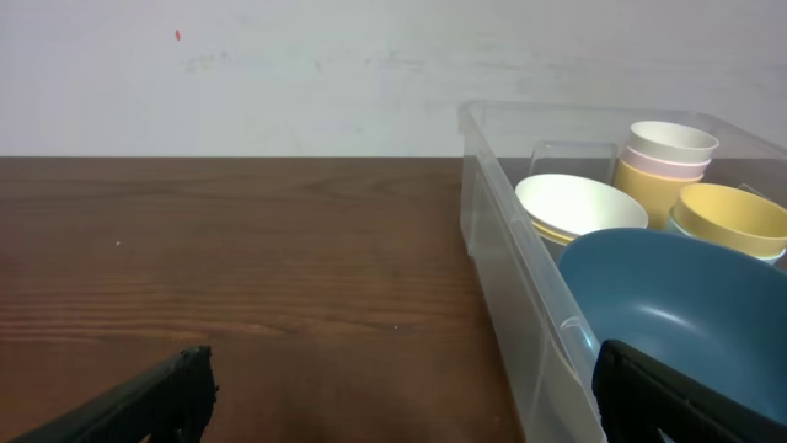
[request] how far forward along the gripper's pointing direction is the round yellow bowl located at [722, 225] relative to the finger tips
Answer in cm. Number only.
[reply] 17
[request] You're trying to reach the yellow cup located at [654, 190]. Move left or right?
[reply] right
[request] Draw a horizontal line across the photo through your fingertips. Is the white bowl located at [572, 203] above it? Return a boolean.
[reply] true
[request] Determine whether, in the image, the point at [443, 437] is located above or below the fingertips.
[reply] below
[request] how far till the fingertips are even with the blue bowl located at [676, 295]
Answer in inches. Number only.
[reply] 6
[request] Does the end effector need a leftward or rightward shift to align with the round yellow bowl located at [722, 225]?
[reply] right
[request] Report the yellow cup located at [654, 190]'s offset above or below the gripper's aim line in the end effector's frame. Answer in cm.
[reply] down 7
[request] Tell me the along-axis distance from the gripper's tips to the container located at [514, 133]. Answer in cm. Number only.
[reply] 36
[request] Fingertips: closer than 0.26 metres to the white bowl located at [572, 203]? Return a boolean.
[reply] false
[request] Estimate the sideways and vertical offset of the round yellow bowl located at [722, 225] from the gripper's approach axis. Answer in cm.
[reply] right 23, then down 5
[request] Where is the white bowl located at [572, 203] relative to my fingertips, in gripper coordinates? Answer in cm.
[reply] right 18, then down 9, then forward 30
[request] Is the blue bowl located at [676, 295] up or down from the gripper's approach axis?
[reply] down
